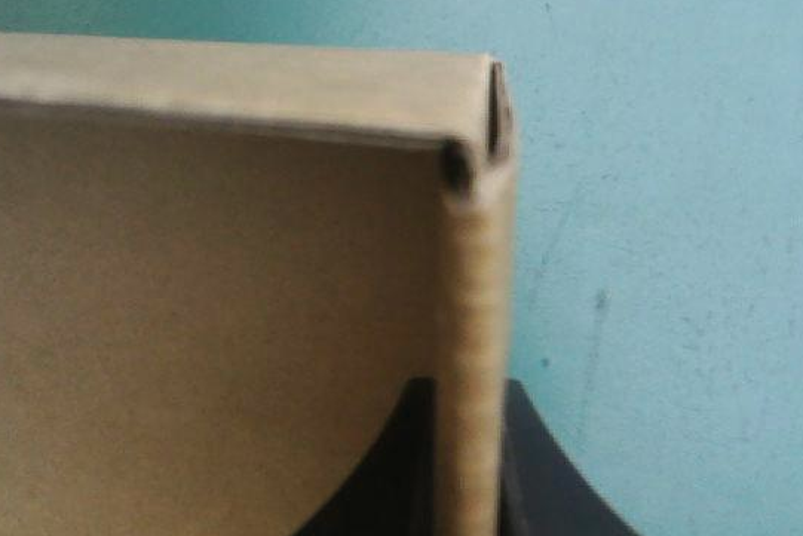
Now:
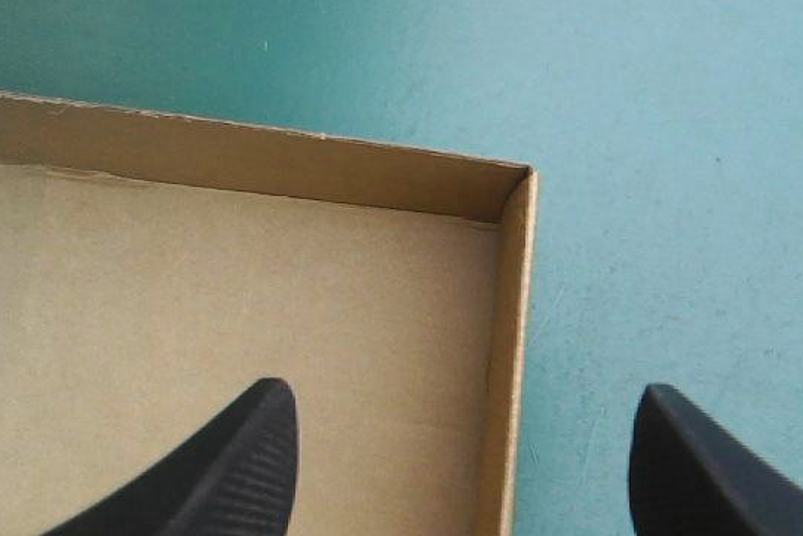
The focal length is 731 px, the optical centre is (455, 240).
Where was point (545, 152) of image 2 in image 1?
[388, 15]
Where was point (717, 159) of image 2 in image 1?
[549, 5]
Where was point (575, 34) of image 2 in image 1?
out of view
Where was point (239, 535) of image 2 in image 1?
on the gripper
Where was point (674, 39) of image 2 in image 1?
out of view
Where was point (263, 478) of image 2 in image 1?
on the gripper
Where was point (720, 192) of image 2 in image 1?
[553, 35]
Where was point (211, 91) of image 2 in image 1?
out of view
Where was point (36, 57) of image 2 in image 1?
out of view
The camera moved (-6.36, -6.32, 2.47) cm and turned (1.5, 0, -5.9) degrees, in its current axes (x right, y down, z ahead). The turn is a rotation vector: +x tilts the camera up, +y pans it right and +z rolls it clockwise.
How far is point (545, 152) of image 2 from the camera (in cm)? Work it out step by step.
Same point in image 1: (388, 15)
Lens distortion: small
Corrected for the turn = (388, 15) rotated by (-1.5, 0, 5.9) degrees = (411, 30)
Parallax in x = 411 - 545 = -134 px
Pixels from centre = 411 - 455 = -44 px
Depth = (focal length * move right - pixels from centre * move ahead) / parallax = (731 * (-6.36) - (-44) * 2.47) / (-134) = (-4649.16 - (-108.68)) / (-134) = -4540.48 / (-134) = 33.9 cm
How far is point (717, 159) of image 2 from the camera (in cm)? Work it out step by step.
Same point in image 1: (549, 5)
Lens distortion: small
Corrected for the turn = (549, 5) rotated by (-1.5, 0, 5.9) degrees = (571, 37)
Parallax in x = 571 - 717 = -146 px
Pixels from centre = 571 - 455 = 116 px
Depth = (focal length * move right - pixels from centre * move ahead) / parallax = (731 * (-6.36) - 116 * 2.47) / (-146) = (-4649.16 - 286.52) / (-146) = -4935.68 / (-146) = 33.8 cm
